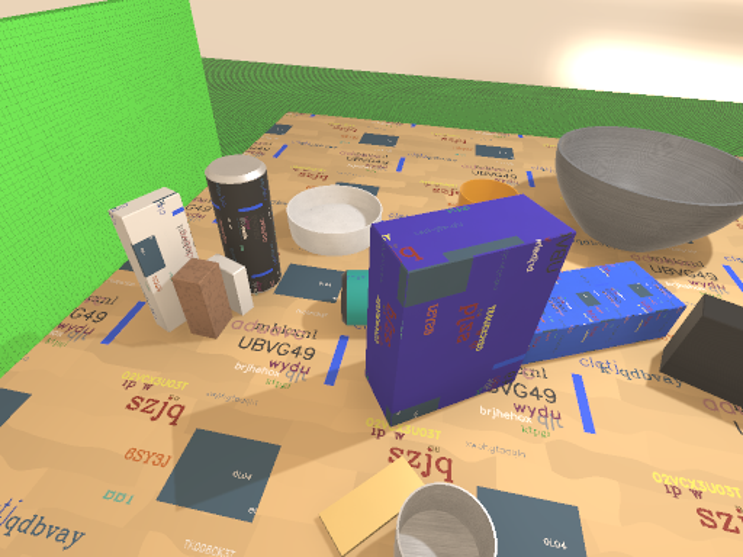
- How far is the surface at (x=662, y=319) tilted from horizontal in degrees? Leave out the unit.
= 90
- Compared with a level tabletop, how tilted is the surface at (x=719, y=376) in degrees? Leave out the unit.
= 90
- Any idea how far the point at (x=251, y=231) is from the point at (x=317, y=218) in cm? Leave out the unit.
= 17
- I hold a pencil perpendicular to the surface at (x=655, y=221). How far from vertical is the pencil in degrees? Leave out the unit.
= 70
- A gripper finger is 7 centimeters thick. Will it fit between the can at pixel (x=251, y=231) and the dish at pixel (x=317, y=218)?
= No
